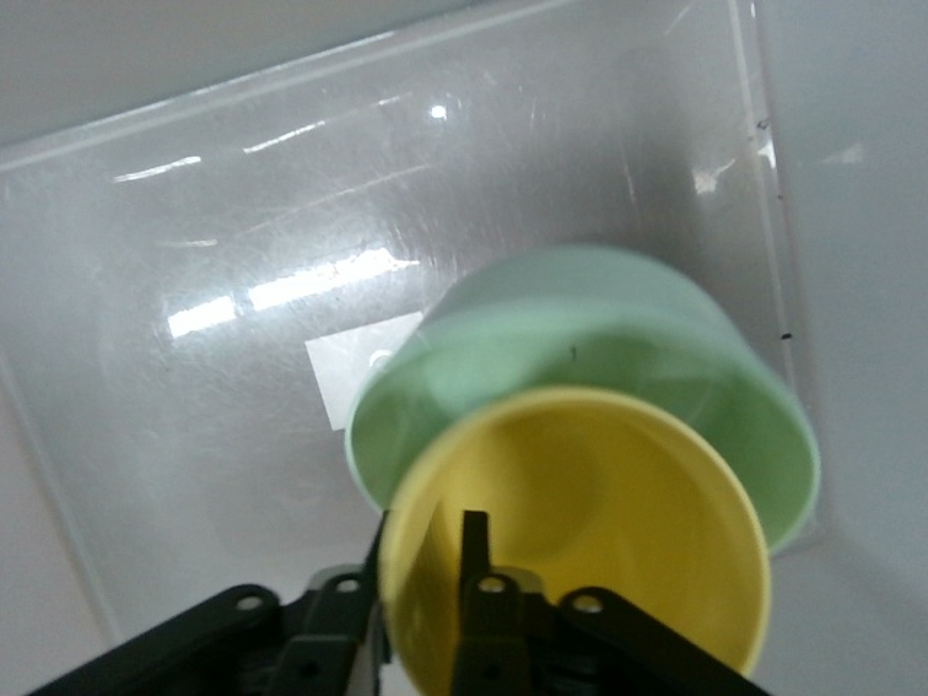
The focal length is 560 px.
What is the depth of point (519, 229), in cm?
19.8
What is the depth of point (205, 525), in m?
0.225
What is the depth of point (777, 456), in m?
0.161
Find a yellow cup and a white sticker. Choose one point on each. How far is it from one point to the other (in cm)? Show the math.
Yellow cup: pixel (601, 492), depth ≈ 18.8 cm
White sticker: pixel (342, 358), depth ≈ 21.0 cm
Gap in the image plane ≈ 10.1 cm
Depth gap = 21.0 - 18.8 = 2.2 cm
Distance = √(gap in the image plane² + depth gap²) = √(10.1² + 2.2²) = 10.3 cm
